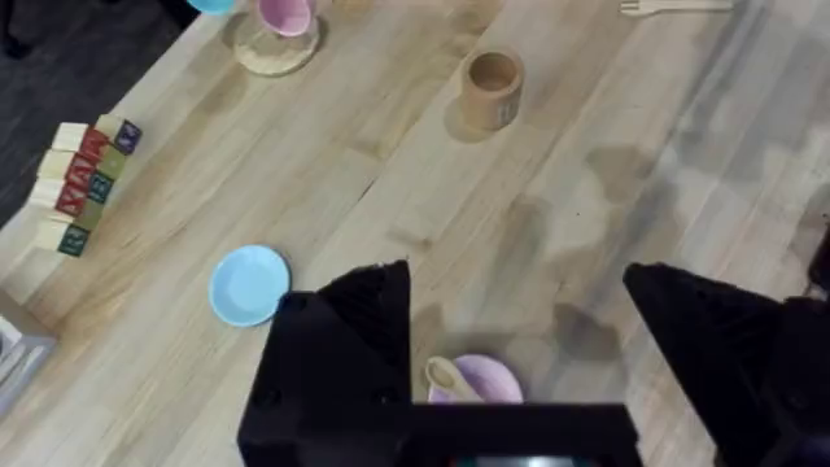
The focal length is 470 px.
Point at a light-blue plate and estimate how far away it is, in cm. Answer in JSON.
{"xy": [252, 274], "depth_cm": 46.0}
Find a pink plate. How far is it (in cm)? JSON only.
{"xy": [485, 371], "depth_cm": 40.7}
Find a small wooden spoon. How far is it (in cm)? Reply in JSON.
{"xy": [445, 376], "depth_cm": 40.4}
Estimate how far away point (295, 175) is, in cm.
49.4
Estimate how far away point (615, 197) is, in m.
0.452
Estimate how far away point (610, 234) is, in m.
0.442
